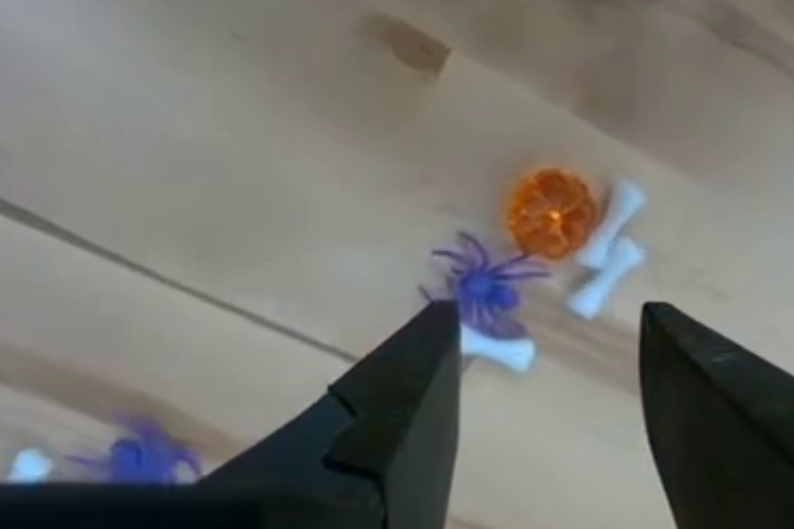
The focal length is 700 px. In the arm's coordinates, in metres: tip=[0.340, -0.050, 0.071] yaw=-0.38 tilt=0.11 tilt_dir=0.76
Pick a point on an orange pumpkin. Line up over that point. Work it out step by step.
Orange pumpkin: pixel (553, 210)
Spot straight below the gripper: (523, 216)
Offset right in the picture ≈ 0.007 m
Offset up in the picture ≈ 0.001 m
Picture right, in the arm's axes = (cos(yaw), sin(yaw)) = (cos(-0.38), sin(-0.38)) = (0.929, -0.371)
Picture up, in the arm's axes = (-sin(yaw), cos(yaw)) = (0.371, 0.929)
Move = offset right × picture right + offset up × picture up = 0.007 × (0.929, -0.371) + 0.001 × (0.371, 0.929) = (0.007, -0.002) m
New position = tip + move = (0.340, -0.050) + (0.007, -0.002) = (0.347, -0.052) m
Length of the move = √(0.007² + (-0.002)²) = 0.007 m
Lined up before moving (within 0.02 m)? 0.007 < 0.02, so yes
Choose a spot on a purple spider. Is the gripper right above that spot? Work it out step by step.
Purple spider: pixel (484, 288)
Spot straight below the gripper: (523, 216)
Offset right in the picture ≈ -0.011 m
Offset up in the picture ≈ -0.019 m
Picture right, in the arm's axes = (cos(yaw), sin(yaw)) = (cos(-0.38), sin(-0.38)) = (0.929, -0.371)
Picture up, in the arm's axes = (-sin(yaw), cos(yaw)) = (0.371, 0.929)
Move = offset right × picture right + offset up × picture up = -0.011 × (0.929, -0.371) + (-0.019) × (0.371, 0.929) = (-0.017, -0.014) m
New position = tip + move = (0.340, -0.050) + (-0.017, -0.014) = (0.323, -0.064) m
Length of the move = √((-0.017)² + (-0.014)²) = 0.022 m
Lined up (within 0.02 m)? 0.022 ≥ 0.02, so no
